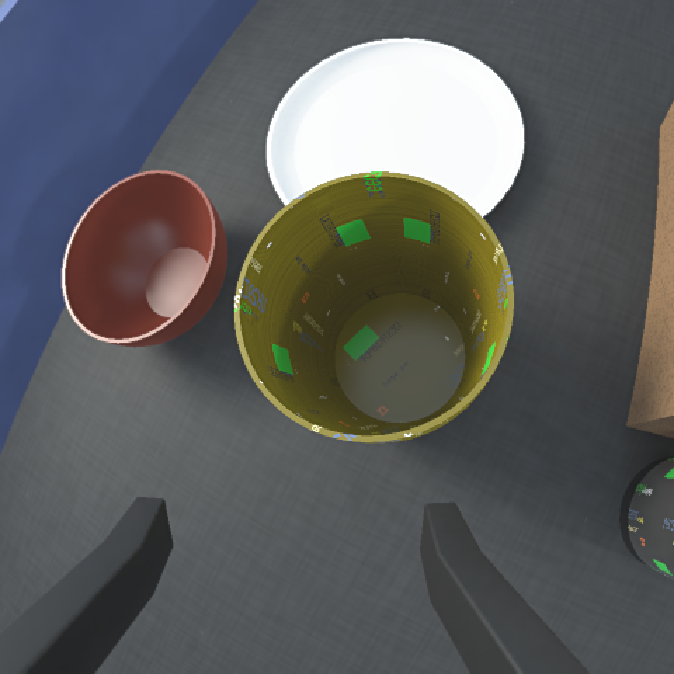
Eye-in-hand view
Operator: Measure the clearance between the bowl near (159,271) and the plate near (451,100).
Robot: 4.1 centimetres.
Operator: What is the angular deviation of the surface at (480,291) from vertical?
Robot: 6°.
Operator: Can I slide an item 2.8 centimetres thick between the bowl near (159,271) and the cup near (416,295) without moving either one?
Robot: Yes.
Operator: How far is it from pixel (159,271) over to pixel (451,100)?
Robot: 22.3 centimetres.
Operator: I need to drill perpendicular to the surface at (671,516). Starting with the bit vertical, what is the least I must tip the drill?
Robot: 90°.
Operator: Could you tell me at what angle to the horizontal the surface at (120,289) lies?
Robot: 49°.
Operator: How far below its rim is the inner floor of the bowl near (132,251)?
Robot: 5.3 centimetres.
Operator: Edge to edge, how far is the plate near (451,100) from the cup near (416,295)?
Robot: 1.8 centimetres.
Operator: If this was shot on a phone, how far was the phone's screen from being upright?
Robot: 72°.
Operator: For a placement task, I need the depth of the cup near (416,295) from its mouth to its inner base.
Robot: 10.8 centimetres.
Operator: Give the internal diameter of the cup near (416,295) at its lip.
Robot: 9.6 centimetres.
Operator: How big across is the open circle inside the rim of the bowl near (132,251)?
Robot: 10.1 centimetres.
